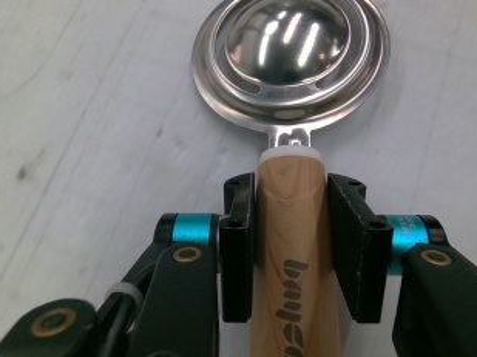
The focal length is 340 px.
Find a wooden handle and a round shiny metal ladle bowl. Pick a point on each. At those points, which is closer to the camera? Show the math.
Wooden handle: pixel (294, 322), depth ≈ 7.2 cm
Round shiny metal ladle bowl: pixel (289, 57), depth ≈ 10.7 cm
Compare the depths: 7.2 < 10.7
Closer to the camera: wooden handle
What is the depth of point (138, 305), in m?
0.062
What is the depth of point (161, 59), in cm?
13.3
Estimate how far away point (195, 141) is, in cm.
12.3
